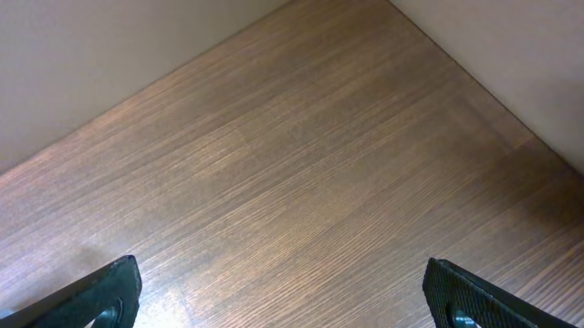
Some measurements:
Input: Give me the range from the camera to the surface at [272, 296].
Output: 34.7 centimeters
Input: Which of the surface at [389, 108] and the surface at [274, 295] is the camera farther from?
Output: The surface at [389, 108]
Input: Is the separation between the surface at [409, 160] and the camera under 20 centimeters? (yes/no)
Output: No
Input: how far away is the surface at [409, 160] from the surface at [458, 117]
Output: 9.5 centimeters
Input: Based on this photo, what's the distance between the surface at [389, 108] and the surface at [274, 295]?
Output: 28.7 centimeters
Input: how far the surface at [443, 187] from the surface at [272, 296]
Output: 24.9 centimeters
